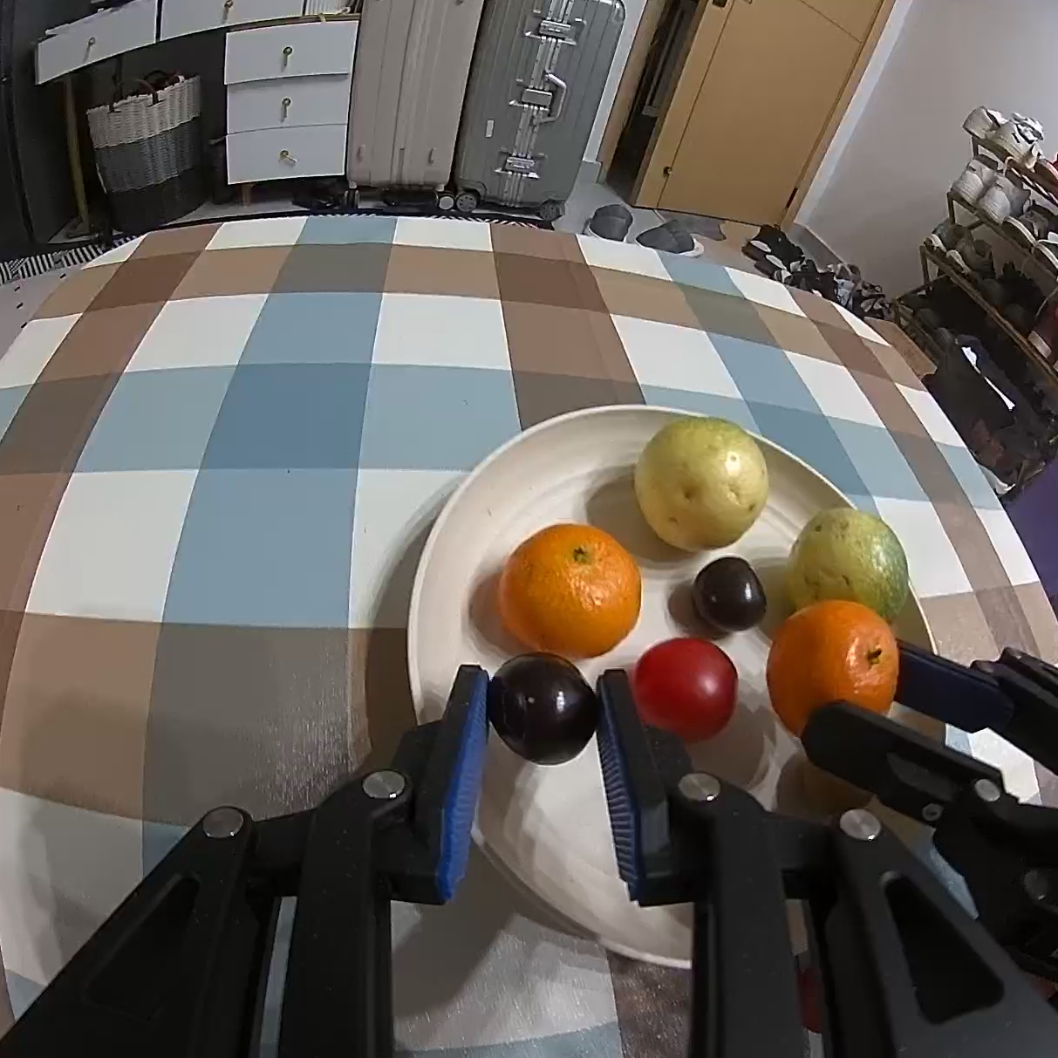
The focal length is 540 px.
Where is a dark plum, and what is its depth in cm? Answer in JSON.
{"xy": [542, 709], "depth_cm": 11.2}
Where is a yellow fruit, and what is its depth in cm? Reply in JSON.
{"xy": [702, 484], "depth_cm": 16.4}
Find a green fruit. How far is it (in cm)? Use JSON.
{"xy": [848, 563], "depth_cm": 16.2}
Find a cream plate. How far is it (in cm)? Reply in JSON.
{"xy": [558, 469], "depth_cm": 19.4}
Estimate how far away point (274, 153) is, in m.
1.04
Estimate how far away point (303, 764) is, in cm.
13.2
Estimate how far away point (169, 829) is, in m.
0.11
